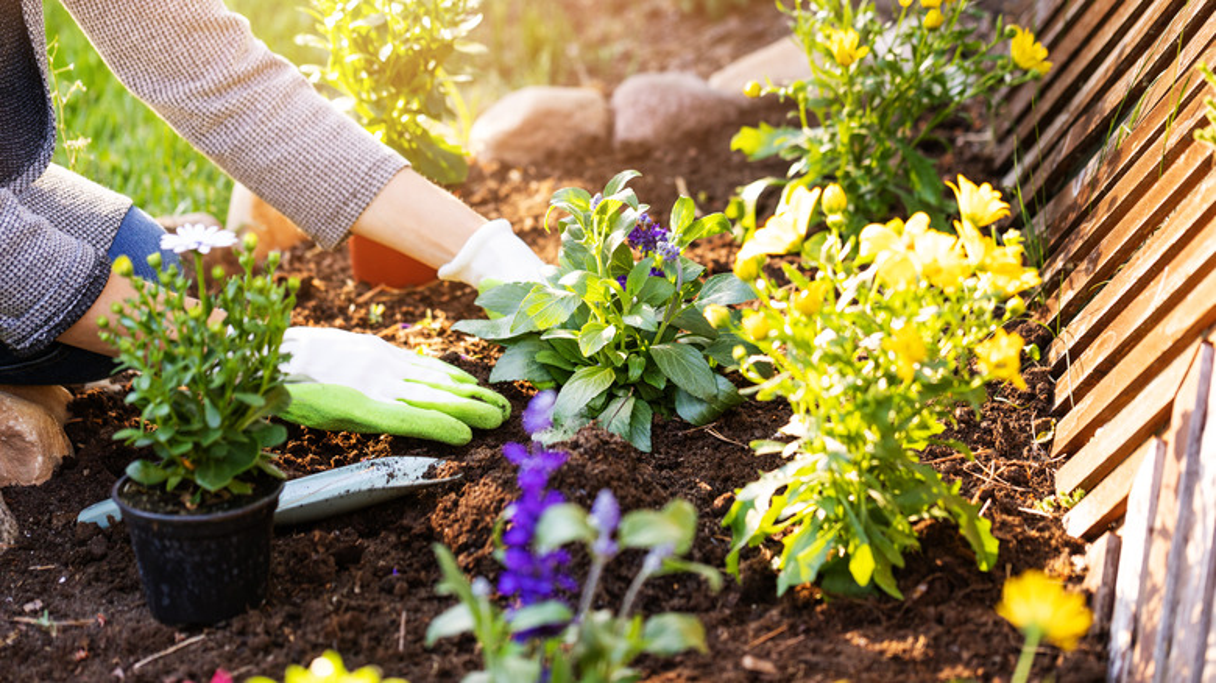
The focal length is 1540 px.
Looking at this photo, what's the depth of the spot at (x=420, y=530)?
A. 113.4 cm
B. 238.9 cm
A

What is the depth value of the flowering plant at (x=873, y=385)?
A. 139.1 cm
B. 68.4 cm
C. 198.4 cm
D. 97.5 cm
D

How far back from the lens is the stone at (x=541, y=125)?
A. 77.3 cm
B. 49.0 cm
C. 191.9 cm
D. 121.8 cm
C

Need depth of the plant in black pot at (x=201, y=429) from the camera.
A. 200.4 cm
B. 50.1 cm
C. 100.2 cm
C

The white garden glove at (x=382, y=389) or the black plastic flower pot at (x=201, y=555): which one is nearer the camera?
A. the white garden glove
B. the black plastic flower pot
B

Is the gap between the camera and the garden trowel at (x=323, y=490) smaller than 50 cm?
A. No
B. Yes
A

